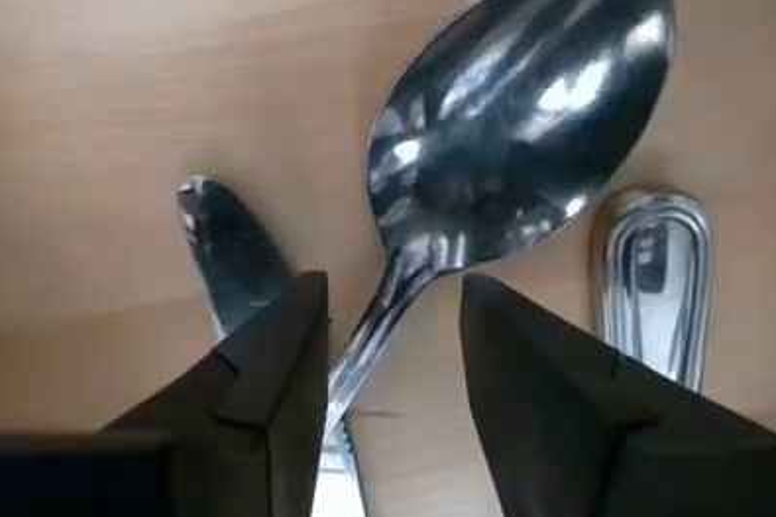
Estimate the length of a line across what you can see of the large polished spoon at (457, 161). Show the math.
Actual size ≈ 3.6 cm
Endpoints: (390, 90), (533, 242)
Size in pixels = √((533 − 390)² + (242 − 90)²) = 209 px
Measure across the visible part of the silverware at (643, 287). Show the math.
Actual size ≈ 2.0 cm
Endpoints: (601, 285), (708, 292)
Size in pixels = √((708 − 601)² + (292 − 285)²) = 107 px
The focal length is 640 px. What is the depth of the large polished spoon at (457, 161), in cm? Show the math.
Distance from the camera = focal length × actual size ÷ size in pixels = 640 × 3.6 ÷ 209 = 11.0 cm
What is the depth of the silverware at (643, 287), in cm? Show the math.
Distance from the camera = focal length × actual size ÷ size in pixels = 640 × 2.0 ÷ 107 = 12.0 cm
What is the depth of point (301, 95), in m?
0.112
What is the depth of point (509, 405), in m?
0.087
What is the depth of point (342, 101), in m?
0.112
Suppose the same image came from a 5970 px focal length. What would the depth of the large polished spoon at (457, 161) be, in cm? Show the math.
Distance from the camera = focal length × actual size ÷ size in pixels = 5970 × 3.6 ÷ 209 = 102.8 cm
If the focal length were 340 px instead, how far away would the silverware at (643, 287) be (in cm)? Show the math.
Distance from the camera = focal length × actual size ÷ size in pixels = 340 × 2.0 ÷ 107 = 6.4 cm
